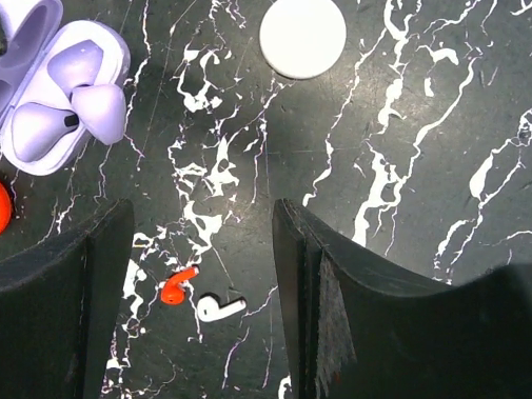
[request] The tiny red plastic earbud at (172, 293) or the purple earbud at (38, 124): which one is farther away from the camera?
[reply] the tiny red plastic earbud
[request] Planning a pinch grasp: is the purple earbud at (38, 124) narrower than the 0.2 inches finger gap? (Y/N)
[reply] N
